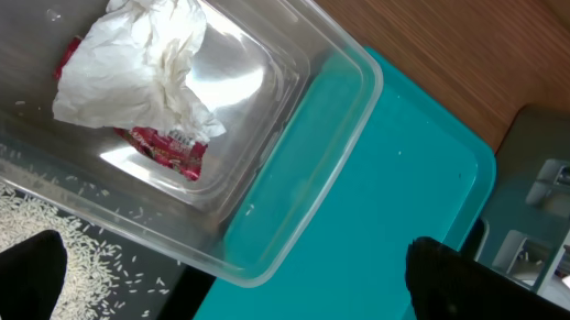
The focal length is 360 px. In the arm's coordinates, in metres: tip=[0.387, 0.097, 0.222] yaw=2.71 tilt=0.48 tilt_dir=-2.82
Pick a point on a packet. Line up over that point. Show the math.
Packet: at (173, 145)
Where the gripper would land: (150, 136)
Offset right in the picture ≈ 0.018 m
Offset up in the picture ≈ -0.010 m
Picture right, in the arm's axes = (cos(yaw), sin(yaw)) = (cos(2.71), sin(2.71)) = (-0.908, 0.418)
Picture up, in the arm's axes = (-sin(yaw), cos(yaw)) = (-0.418, -0.908)
Move = offset right × picture right + offset up × picture up = 0.018 × (-0.908, 0.418) + (-0.010) × (-0.418, -0.908) = (-0.012, 0.017) m
Goal = tip + move = (0.387, 0.097) + (-0.012, 0.017) = (0.375, 0.114) m
Distance to move = √((-0.012)² + 0.017²) = 0.021 m
Lined up to begin with (within 0.02 m)? 0.021 ≥ 0.02, so no
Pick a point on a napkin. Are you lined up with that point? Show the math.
Napkin: at (143, 56)
Where the gripper would land: (150, 136)
Offset right in the picture ≈ -0.004 m
Offset up in the picture ≈ 0.058 m
Picture right, in the arm's axes = (cos(yaw), sin(yaw)) = (cos(2.71), sin(2.71)) = (-0.908, 0.418)
Picture up, in the arm's axes = (-sin(yaw), cos(yaw)) = (-0.418, -0.908)
Move = offset right × picture right + offset up × picture up = -0.004 × (-0.908, 0.418) + 0.058 × (-0.418, -0.908) = (-0.021, -0.054) m
Goal = tip + move = (0.387, 0.097) + (-0.021, -0.054) = (0.366, 0.043) m
Distance to move = √((-0.021)² + (-0.054)²) = 0.058 m
Lined up (within 0.02 m)? 0.058 ≥ 0.02, so no
